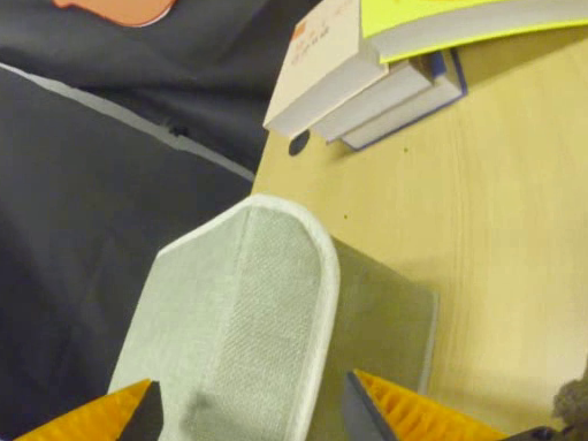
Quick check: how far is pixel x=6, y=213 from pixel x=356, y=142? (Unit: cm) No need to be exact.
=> 88 centimetres
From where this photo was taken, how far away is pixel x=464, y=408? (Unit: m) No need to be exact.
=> 0.21 metres
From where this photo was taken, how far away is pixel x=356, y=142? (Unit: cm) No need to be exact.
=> 46 centimetres
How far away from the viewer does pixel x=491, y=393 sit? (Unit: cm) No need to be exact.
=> 20 centimetres
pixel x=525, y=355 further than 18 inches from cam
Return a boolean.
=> false
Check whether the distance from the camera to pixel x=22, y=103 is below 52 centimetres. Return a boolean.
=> false
